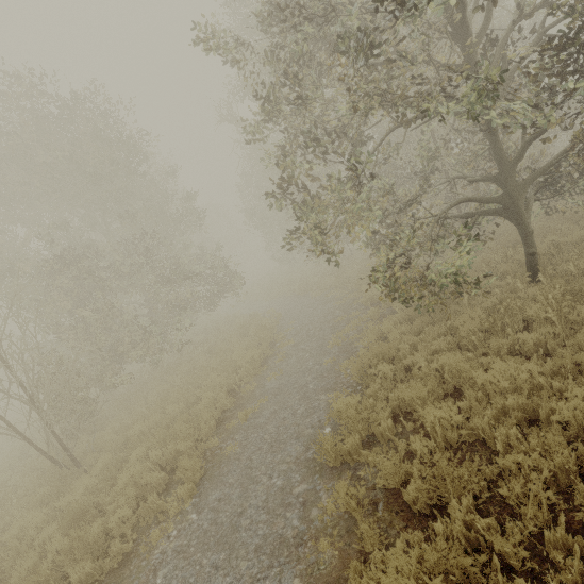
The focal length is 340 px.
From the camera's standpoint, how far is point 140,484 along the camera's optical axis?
7417 millimetres

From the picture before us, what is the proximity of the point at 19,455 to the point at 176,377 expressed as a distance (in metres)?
7.16

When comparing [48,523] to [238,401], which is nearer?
[48,523]

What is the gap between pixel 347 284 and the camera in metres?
18.3

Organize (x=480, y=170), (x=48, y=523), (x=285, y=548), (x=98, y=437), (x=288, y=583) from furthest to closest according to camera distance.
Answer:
(x=480, y=170), (x=98, y=437), (x=48, y=523), (x=285, y=548), (x=288, y=583)

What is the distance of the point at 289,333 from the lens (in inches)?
565

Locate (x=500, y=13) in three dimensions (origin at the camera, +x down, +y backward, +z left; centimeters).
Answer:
(-1554, -1993, -1168)

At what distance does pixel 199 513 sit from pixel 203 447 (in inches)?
87.2

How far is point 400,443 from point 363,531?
1.76m

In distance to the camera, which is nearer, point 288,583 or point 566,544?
point 566,544

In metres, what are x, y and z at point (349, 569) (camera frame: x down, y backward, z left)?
(3.29, -3.88, -0.68)

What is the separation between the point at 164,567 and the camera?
515cm

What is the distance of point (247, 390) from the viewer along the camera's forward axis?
10.4 metres

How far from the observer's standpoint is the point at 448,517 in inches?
158

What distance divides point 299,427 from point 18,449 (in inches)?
517

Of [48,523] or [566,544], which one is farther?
[48,523]

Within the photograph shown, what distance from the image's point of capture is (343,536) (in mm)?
4366

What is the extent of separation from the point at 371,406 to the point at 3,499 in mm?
10619

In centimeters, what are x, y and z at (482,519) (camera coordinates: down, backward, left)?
(242, -352, -202)

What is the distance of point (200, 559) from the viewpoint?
501 centimetres

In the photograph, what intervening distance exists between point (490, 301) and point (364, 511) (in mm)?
6110

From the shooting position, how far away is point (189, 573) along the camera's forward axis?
4829 millimetres

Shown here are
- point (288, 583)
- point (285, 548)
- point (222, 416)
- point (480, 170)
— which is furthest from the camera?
point (480, 170)
